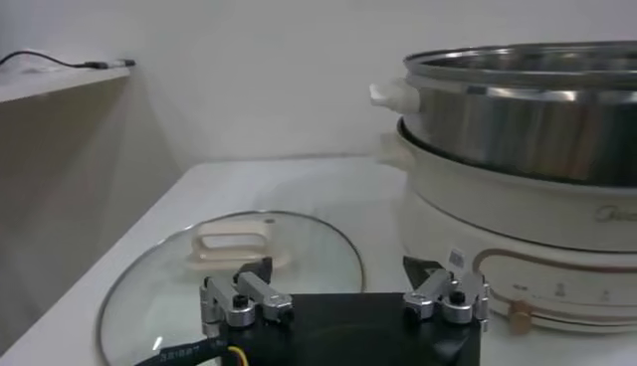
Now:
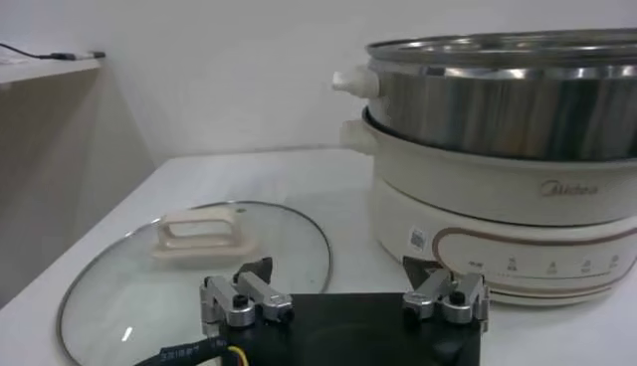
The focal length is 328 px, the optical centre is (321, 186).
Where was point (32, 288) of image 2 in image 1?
[70, 296]
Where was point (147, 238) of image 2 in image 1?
[179, 247]
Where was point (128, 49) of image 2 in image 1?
[158, 57]
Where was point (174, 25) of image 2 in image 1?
[203, 33]
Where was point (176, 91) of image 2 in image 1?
[203, 99]
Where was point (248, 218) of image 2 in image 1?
[279, 229]
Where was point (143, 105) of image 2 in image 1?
[170, 112]
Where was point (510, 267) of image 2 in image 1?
[558, 292]
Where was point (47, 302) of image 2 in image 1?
[85, 311]
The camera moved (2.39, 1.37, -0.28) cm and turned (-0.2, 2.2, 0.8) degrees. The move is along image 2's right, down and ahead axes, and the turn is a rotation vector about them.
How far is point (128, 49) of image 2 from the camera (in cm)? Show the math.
Same point in image 1: (158, 57)
Lens distortion: small
With the camera's turn undone = (158, 57) rotated by (0.2, -2.2, -0.8) degrees = (140, 55)
Shift in x = 140 − 128 = 12 px
Pixels from centre = 140 − 321 = -181 px
Depth = (focal length × move right − pixels from centre × move ahead) ÷ shift = (328 × 2.39 − (-181) × (-0.28)) ÷ 12 = (783.92 − 50.68) ÷ 12 = 733.24 ÷ 12 = 61.1 cm
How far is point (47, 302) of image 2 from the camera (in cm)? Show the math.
Same point in image 1: (85, 311)
Lens distortion: small
With the camera's turn undone = (85, 311) rotated by (0.2, -2.2, -0.8) degrees = (68, 317)
Shift in x = 68 − 47 = 21 px
Pixels from centre = 68 − 321 = -253 px
Depth = (focal length × move right − pixels from centre × move ahead) ÷ shift = (328 × 2.39 − (-253) × (-0.28)) ÷ 21 = (783.92 − 70.84) ÷ 21 = 713.08 ÷ 21 = 34.0 cm
